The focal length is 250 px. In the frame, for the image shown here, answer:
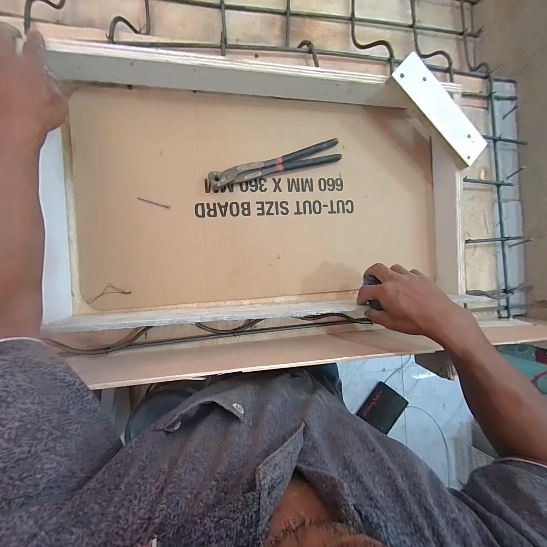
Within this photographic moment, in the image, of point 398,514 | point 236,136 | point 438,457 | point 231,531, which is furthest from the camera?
point 438,457

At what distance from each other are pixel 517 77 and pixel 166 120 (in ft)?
2.48

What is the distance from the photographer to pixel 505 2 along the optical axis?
55.7 centimetres

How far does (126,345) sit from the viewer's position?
39.3 centimetres

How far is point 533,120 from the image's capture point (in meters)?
0.53

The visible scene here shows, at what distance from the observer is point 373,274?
1.285 ft

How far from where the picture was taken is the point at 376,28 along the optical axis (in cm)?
57.8

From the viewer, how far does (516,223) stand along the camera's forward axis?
1.806 ft

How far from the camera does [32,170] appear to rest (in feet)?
0.94

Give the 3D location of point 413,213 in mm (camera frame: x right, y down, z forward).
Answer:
(283, -121, 501)

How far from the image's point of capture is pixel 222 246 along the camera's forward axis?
17.30 inches

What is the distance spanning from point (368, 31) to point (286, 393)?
79.5cm

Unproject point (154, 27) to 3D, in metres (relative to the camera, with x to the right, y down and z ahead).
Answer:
(-0.244, -0.502, 0.507)

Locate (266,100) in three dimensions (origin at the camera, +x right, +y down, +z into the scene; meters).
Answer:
(-0.013, -0.322, 0.462)

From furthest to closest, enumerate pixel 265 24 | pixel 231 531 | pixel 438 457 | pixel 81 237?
pixel 438 457
pixel 265 24
pixel 81 237
pixel 231 531

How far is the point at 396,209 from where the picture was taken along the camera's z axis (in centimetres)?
49.8

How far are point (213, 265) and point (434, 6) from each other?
33.49 inches

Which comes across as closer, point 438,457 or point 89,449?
point 89,449

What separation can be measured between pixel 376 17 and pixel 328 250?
57.7 cm

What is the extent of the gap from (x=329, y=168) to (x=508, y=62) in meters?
0.52

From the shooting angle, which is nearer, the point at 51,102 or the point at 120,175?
the point at 51,102

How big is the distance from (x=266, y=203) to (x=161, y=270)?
0.22 metres

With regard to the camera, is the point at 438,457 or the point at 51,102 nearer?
the point at 51,102
